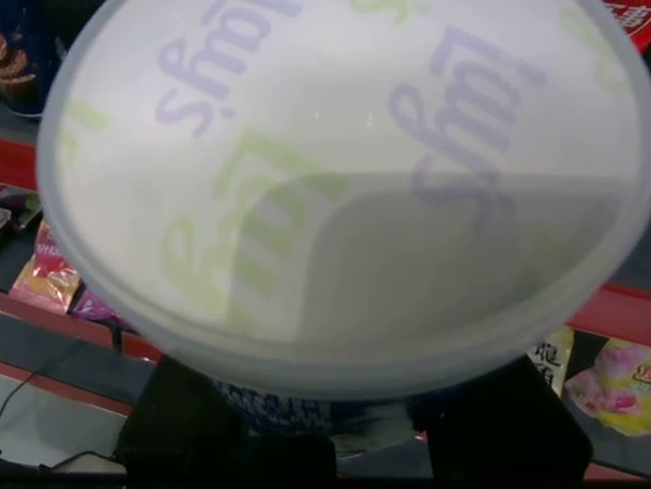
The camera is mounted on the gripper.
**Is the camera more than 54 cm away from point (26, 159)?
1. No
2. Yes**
1. No

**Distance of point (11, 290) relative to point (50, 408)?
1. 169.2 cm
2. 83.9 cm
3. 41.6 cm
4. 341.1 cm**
3. 41.6 cm

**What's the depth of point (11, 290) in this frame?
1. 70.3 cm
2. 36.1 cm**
1. 70.3 cm

